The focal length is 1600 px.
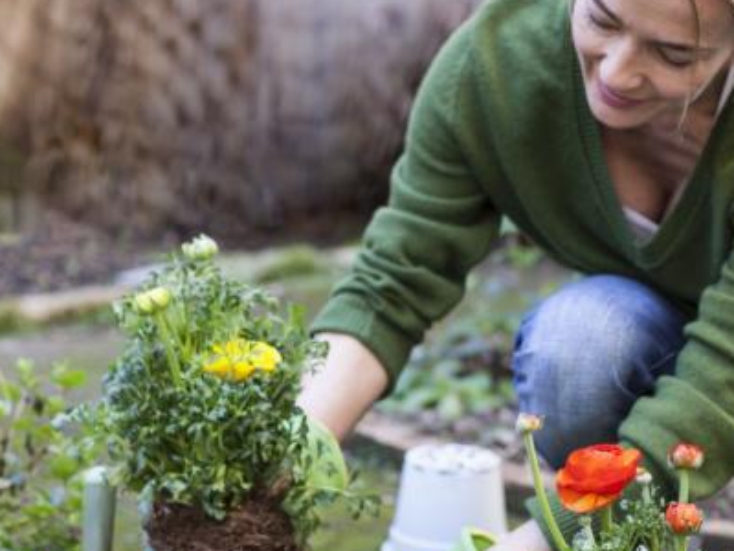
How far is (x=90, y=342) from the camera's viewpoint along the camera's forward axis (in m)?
4.16

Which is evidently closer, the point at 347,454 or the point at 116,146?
the point at 347,454

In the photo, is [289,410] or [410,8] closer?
[289,410]

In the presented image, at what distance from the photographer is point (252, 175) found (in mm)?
5508

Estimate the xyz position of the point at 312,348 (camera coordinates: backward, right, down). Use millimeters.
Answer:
(-1893, -64, 86)

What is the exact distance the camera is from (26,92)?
18.2 feet

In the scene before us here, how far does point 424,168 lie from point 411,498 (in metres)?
0.58

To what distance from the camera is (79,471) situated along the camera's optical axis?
7.28 ft

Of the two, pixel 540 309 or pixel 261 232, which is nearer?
pixel 540 309

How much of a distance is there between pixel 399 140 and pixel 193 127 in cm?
70

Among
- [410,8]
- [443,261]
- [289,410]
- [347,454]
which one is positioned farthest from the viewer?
[410,8]

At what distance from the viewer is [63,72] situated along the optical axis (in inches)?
216

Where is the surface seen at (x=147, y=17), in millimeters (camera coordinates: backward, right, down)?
(-5383, -728, -858)

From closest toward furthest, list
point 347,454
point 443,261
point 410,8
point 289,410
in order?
1. point 289,410
2. point 443,261
3. point 347,454
4. point 410,8

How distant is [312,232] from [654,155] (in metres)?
3.51

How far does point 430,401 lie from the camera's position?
3.48m

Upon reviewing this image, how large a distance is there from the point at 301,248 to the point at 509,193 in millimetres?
2834

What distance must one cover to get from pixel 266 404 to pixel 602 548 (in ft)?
1.40

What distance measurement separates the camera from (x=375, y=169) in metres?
5.53

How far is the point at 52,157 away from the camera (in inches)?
219

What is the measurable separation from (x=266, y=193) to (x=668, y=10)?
3838mm

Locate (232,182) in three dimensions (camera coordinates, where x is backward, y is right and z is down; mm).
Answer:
(-5508, -461, -317)

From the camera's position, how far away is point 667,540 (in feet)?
5.72
